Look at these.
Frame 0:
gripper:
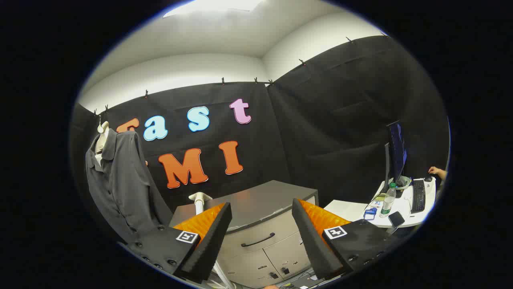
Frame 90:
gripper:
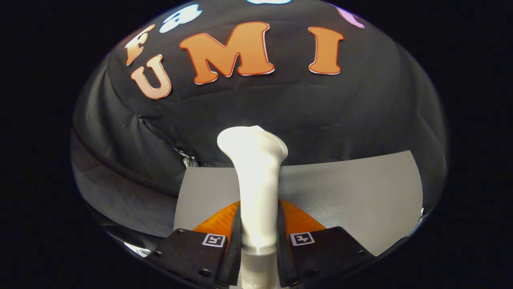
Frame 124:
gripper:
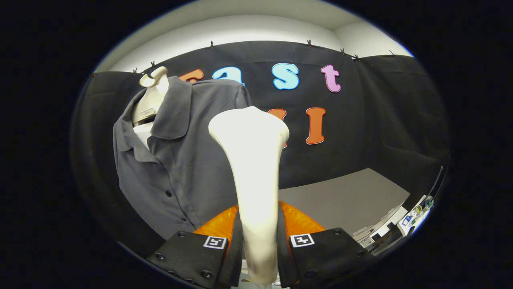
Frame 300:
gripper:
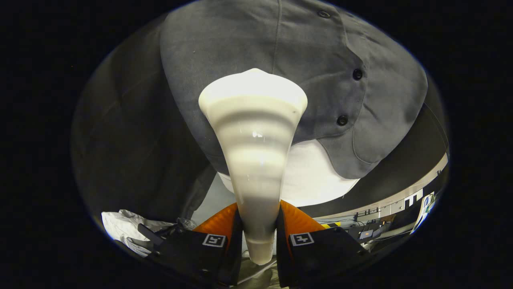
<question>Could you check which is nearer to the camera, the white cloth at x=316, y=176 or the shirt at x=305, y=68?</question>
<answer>the shirt</answer>
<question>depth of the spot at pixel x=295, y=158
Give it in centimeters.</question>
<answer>approximately 18 cm</answer>
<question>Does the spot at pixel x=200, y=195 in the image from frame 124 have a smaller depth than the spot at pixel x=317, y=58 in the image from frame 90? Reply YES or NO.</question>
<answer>YES</answer>
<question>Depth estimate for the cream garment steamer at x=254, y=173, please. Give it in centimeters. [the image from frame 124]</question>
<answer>approximately 11 cm</answer>
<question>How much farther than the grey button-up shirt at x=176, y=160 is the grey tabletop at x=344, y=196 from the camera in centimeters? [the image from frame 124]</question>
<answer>approximately 15 cm</answer>
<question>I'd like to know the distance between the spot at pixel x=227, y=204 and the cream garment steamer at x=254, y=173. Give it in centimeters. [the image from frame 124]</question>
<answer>approximately 19 cm</answer>
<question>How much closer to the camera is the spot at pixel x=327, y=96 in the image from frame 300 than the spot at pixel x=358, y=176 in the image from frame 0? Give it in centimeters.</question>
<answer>67 cm</answer>
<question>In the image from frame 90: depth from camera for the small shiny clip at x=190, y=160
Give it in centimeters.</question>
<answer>approximately 90 cm</answer>
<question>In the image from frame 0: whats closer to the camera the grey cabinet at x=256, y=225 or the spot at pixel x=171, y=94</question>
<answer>the grey cabinet at x=256, y=225</answer>
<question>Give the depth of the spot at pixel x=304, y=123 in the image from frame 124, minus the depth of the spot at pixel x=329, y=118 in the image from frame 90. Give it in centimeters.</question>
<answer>25 cm</answer>
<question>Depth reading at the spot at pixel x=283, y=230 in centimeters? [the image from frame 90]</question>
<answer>approximately 8 cm</answer>
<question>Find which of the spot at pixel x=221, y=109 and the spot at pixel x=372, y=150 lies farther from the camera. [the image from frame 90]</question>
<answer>the spot at pixel x=372, y=150</answer>
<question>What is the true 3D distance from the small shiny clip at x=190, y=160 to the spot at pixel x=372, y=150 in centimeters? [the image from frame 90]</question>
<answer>approximately 153 cm</answer>
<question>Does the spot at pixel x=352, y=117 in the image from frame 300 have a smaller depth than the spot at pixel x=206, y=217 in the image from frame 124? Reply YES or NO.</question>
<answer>YES</answer>
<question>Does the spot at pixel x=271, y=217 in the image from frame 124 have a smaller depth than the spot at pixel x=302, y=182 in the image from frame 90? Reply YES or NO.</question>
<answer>YES</answer>
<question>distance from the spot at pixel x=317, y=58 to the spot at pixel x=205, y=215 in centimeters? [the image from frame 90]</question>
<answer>approximately 75 cm</answer>
